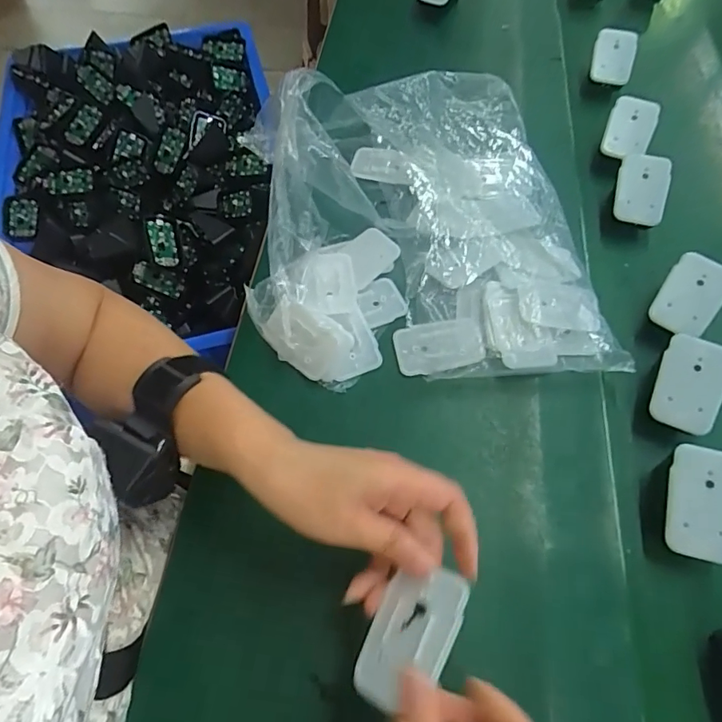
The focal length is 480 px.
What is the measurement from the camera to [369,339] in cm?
39.4

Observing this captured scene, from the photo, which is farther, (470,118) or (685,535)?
(470,118)

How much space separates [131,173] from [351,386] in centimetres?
48.8

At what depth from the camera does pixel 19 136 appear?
0.681 metres

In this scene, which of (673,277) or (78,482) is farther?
(673,277)

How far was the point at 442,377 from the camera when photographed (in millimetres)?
377

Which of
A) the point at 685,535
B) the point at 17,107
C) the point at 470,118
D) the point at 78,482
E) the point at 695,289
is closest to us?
the point at 78,482

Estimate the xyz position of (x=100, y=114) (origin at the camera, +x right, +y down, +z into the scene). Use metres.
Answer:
(-0.363, -0.343, 0.674)

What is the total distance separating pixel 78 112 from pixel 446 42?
52.5 cm

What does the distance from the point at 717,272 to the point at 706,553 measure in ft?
0.691

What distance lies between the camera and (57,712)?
0.596ft

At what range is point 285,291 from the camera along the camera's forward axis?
1.245ft

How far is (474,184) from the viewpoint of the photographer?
43.5cm

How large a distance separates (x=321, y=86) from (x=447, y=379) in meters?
0.259

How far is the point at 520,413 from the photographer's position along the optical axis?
361 millimetres

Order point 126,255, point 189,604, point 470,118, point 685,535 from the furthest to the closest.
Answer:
point 126,255
point 470,118
point 189,604
point 685,535

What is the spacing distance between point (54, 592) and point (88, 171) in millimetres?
605

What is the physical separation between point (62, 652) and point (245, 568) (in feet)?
0.504

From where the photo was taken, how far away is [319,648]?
0.324 metres

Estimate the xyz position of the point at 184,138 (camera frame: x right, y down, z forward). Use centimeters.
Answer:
(-24.1, -30.5, 66.2)

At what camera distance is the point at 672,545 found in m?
0.303

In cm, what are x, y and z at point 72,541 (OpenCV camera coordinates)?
(-12.3, 7.7, 20.6)

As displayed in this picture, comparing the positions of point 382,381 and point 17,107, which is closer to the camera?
point 382,381
